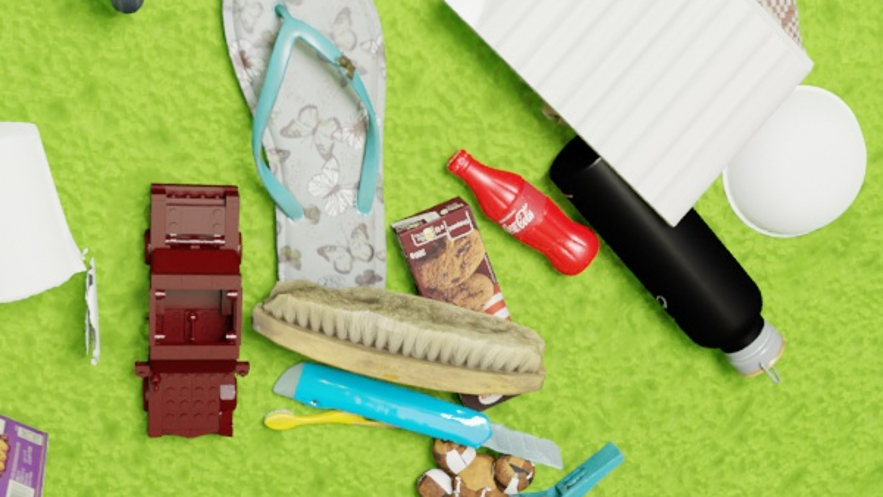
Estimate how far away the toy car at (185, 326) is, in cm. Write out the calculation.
Opposite edges: (191, 185), (191, 437)
Physical size ≈ 16.2 cm
Size in pixels = 437 - 185 = 252 px
Focal length ≈ 1350 px
Depth = focal length × physical size / size in pixels = 1350 × 16.2 / 252 = 86.8 cm
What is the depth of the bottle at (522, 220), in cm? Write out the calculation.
Opposite edges: (451, 157), (591, 263)
Physical size ≈ 11.9 cm
Size in pixels = √((591 - 451)² + (263 - 157)²) = 176 px
Depth = focal length × physical size / size in pixels = 1350 × 11.9 / 176 = 91.3 cm
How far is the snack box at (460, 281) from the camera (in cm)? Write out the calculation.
Opposite edges: (426, 208), (504, 402)
Physical size ≈ 14.3 cm
Size in pixels = √((504 - 426)² + (402 - 208)²) = 209 px
Depth = focal length × physical size / size in pixels = 1350 × 14.3 / 209 = 92.4 cm
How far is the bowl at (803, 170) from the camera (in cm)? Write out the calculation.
Opposite edges: (851, 108), (746, 226)
Physical size ≈ 11.1 cm
Size in pixels = √((851 - 746)² + (226 - 108)²) = 158 px
Depth = focal length × physical size / size in pixels = 1350 × 11.1 / 158 = 94.8 cm
